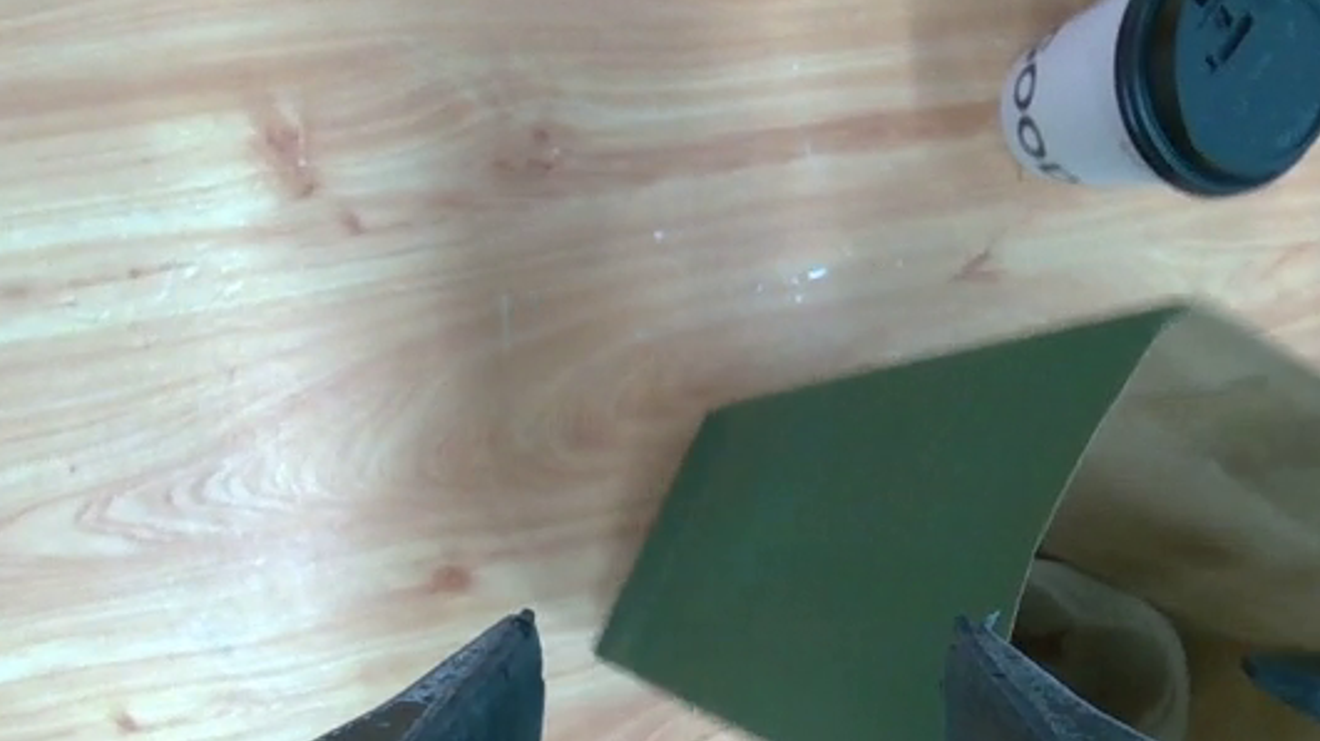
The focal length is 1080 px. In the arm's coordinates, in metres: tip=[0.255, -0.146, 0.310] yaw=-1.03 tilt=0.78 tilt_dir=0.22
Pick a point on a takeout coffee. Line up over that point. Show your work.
Takeout coffee: at (1196, 68)
Going straight down, the gripper lands at: (516, 441)
Gap right in the image ≈ 0.214 m
Gap up in the image ≈ 0.135 m
Image right, in the arm's axes = (cos(yaw), sin(yaw)) = (cos(-1.03), sin(-1.03)) = (0.515, -0.857)
Image up, in the arm's axes = (-sin(yaw), cos(yaw)) = (0.857, 0.515)
Move = gap right × image right + gap up × image up = 0.214 × (0.515, -0.857) + 0.135 × (0.857, 0.515) = (0.226, -0.114) m
New position = tip + move = (0.255, -0.146) + (0.226, -0.114) = (0.481, -0.260) m
Length of the move = √(0.226² + (-0.114)²) = 0.253 m
Already lined up (within 0.02 m)? 0.253 ≥ 0.02, so no
